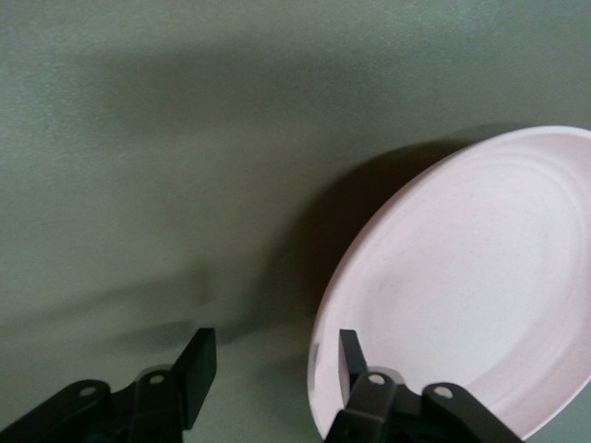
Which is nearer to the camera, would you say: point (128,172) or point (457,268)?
Point (128,172).
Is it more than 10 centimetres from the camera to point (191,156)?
Yes.
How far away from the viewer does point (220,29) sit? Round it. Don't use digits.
Thirteen centimetres.
